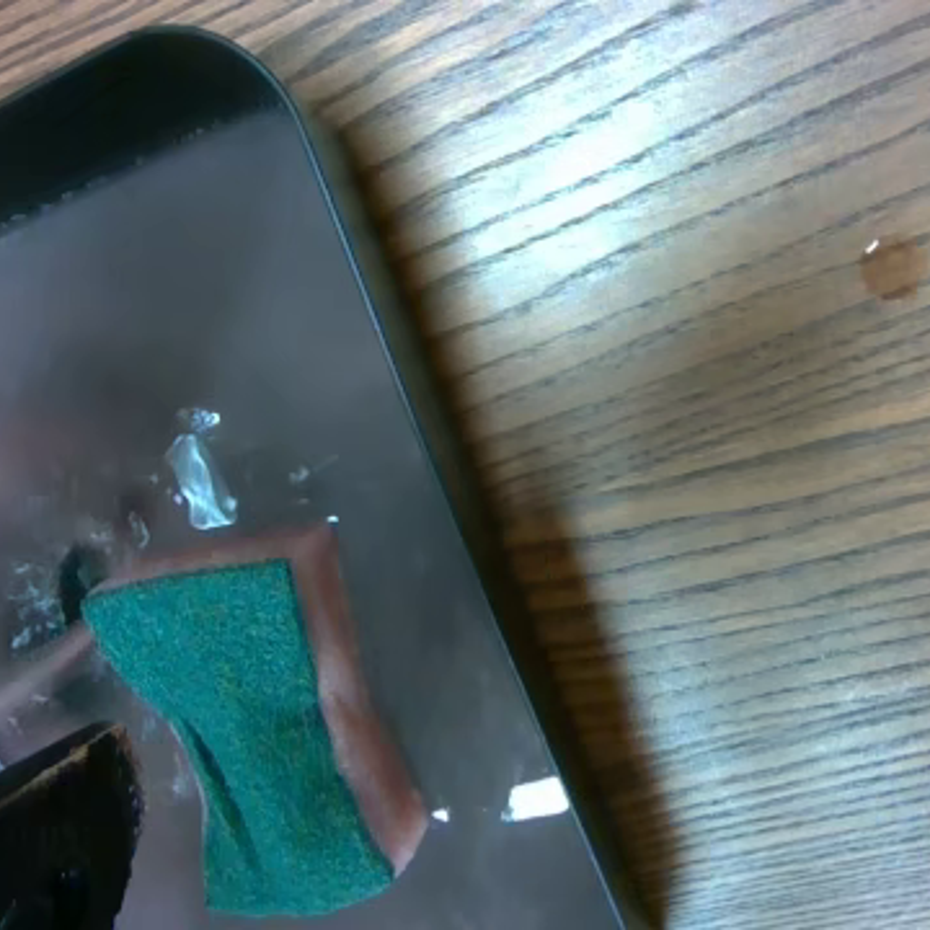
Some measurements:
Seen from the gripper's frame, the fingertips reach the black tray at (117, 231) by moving 4 in to the left, 2 in up and 5 in forward.
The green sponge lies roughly 5 in from the fingertips.
